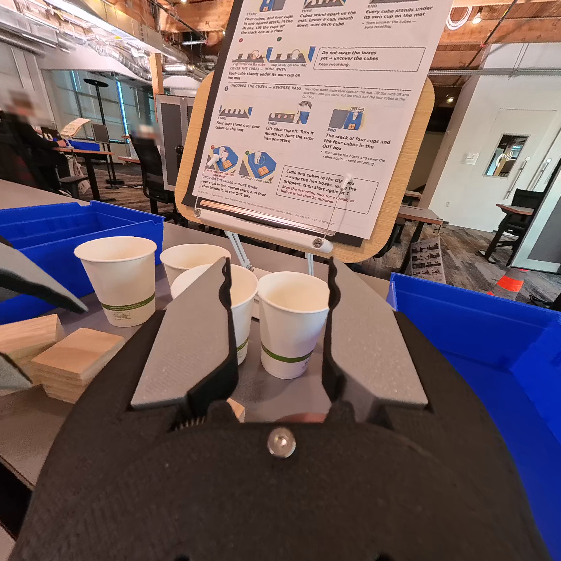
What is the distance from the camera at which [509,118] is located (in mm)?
4808

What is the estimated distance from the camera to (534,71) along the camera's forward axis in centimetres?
432.0

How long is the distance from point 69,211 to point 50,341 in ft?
1.310

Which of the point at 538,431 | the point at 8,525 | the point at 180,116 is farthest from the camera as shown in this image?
the point at 180,116

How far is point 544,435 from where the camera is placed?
259 millimetres

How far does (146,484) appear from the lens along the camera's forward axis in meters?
0.044

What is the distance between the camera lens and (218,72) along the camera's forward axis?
359mm

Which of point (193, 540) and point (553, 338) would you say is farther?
point (553, 338)

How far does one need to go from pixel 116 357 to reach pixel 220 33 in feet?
23.678

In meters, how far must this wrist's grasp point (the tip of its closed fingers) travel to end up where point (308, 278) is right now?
0.150

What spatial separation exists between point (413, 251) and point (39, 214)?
2.462 m

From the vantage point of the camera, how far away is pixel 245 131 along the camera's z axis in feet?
1.130

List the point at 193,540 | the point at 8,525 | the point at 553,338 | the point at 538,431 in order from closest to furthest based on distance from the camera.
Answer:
the point at 193,540 < the point at 8,525 < the point at 538,431 < the point at 553,338

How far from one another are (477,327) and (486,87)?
7.125m

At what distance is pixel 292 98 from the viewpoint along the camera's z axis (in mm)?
318

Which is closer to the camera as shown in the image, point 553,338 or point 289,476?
point 289,476

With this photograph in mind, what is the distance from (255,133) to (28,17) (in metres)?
7.274

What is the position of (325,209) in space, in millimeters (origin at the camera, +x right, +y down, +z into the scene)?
(59, -91, 304)

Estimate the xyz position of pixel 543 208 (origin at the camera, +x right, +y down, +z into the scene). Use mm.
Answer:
(529, -146, 474)

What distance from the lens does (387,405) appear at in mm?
61

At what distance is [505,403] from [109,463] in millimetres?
412

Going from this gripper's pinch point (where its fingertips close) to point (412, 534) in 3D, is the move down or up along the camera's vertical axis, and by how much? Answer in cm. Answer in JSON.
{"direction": "down", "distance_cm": 5.6}

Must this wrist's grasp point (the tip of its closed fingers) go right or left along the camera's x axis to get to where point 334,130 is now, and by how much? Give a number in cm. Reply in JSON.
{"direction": "right", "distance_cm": 6.9}

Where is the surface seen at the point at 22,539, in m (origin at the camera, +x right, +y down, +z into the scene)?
(-0.045, 0.046, 0.041)

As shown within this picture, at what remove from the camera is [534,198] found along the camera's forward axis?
3.511 metres

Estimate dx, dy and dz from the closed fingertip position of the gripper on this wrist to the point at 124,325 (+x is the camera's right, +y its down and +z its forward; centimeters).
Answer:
(-21.9, 7.8, 18.0)

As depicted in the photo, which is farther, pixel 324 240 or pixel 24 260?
pixel 324 240
